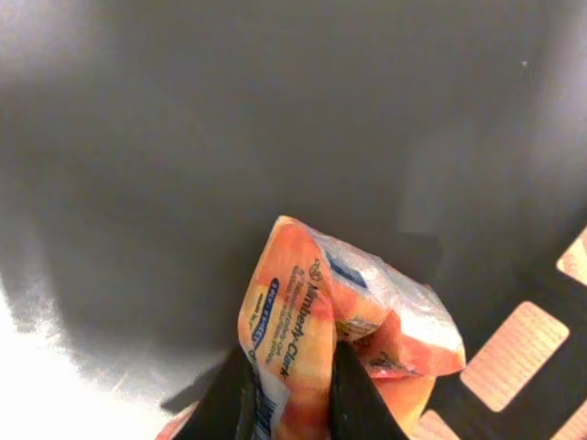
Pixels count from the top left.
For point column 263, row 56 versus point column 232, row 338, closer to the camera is point column 263, row 56.
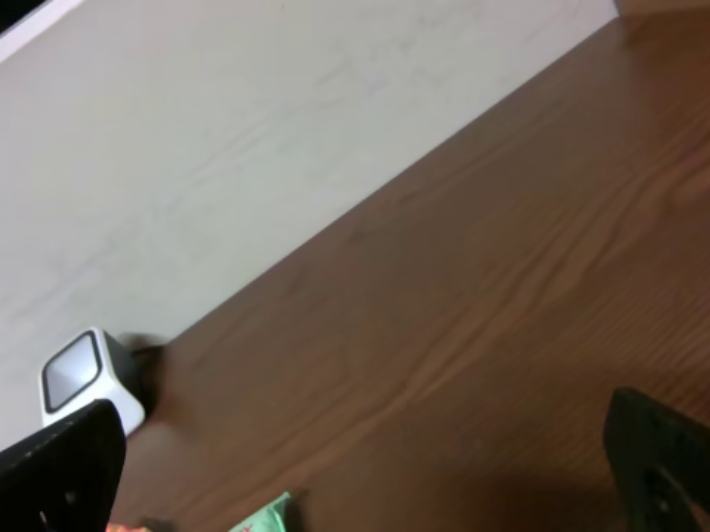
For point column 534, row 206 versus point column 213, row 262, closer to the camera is point column 534, row 206.
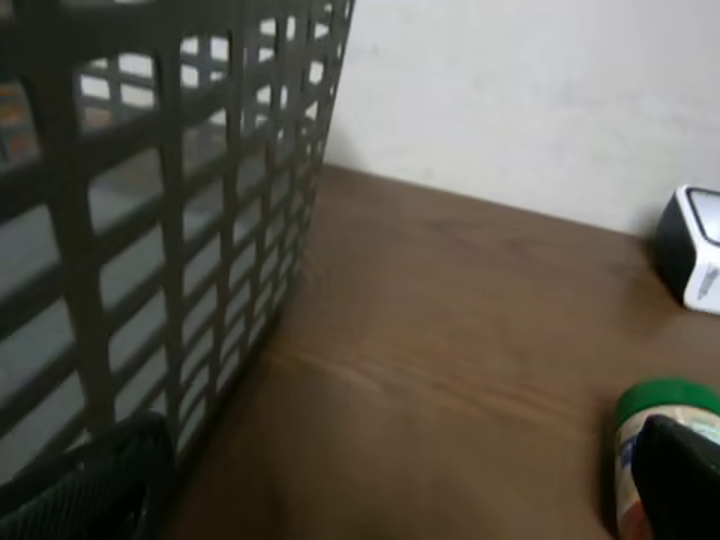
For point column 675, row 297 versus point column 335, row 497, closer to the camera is point column 335, row 497.
